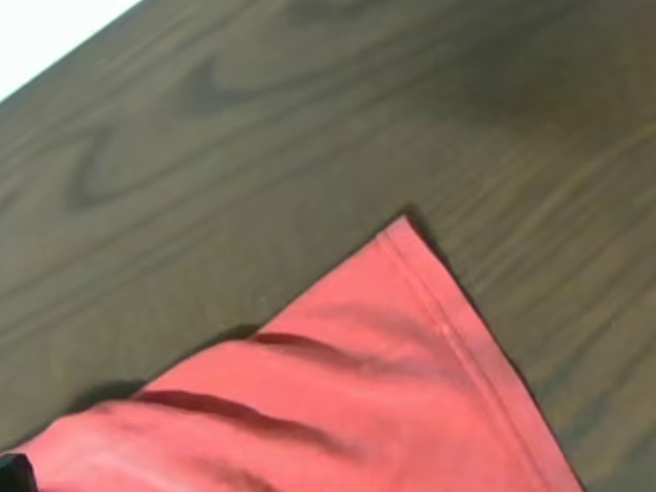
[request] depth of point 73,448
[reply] Its depth is about 35.4cm.
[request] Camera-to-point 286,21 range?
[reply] Depth: 36.7cm.
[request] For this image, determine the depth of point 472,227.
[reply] Point 472,227 sits about 30.8cm away.
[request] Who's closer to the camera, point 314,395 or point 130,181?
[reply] The closer one is point 314,395.
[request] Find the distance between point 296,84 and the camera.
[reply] It's about 35.7cm away.
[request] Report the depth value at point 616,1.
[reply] About 30.6cm.
